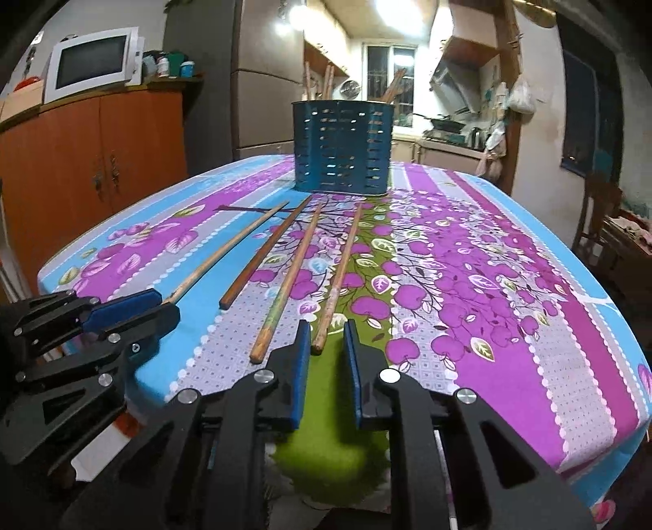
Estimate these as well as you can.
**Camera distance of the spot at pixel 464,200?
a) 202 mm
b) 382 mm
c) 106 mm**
b

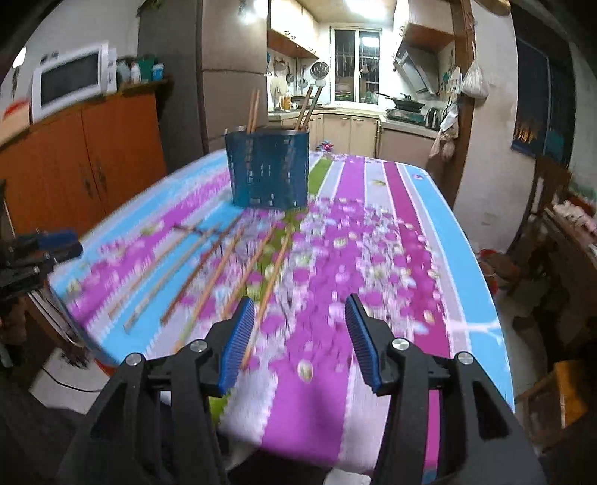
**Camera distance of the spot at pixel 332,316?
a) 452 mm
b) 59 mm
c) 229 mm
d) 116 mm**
c

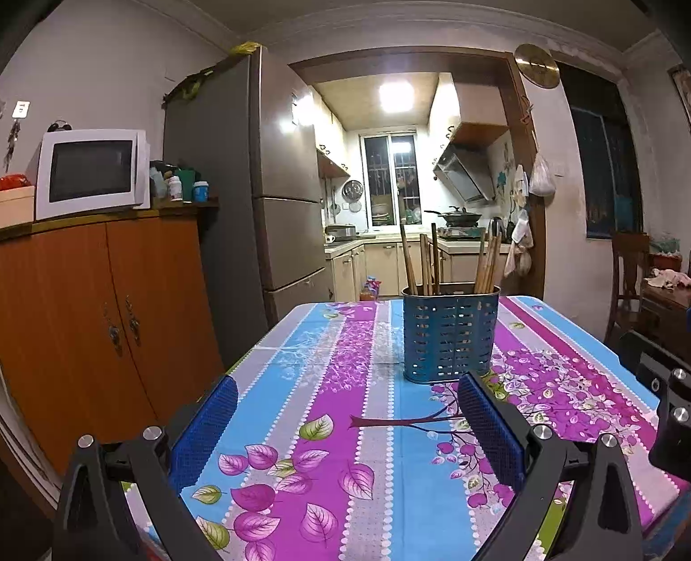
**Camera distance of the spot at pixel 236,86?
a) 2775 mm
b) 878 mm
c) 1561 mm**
b

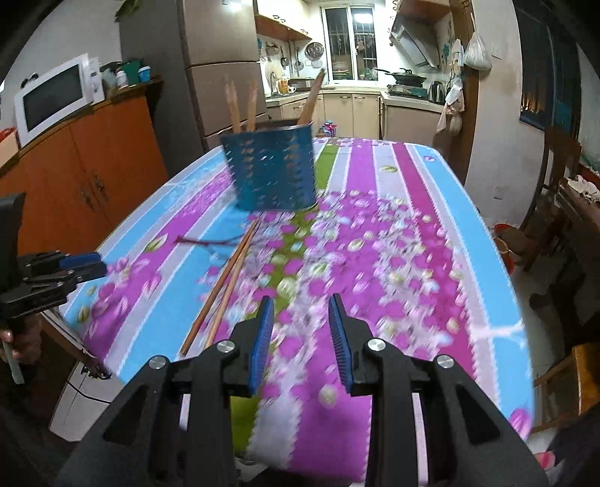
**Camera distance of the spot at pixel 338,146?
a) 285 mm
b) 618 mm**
b

